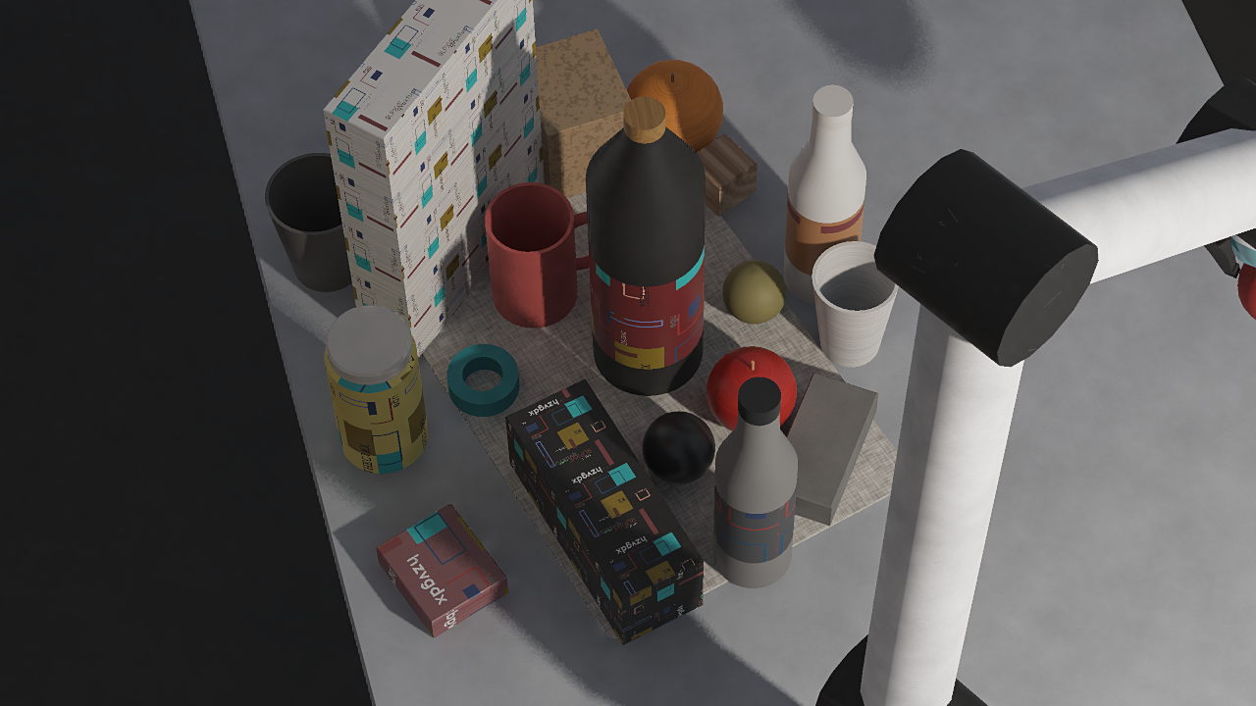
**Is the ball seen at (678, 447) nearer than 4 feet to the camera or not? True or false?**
False

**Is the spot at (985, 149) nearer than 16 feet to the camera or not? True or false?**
True

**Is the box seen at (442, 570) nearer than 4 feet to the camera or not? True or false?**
False

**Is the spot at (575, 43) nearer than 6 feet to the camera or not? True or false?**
False

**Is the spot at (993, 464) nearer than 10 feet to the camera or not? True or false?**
True

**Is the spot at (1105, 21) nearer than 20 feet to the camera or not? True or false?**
True

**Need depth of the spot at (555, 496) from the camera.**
About 7.1 feet

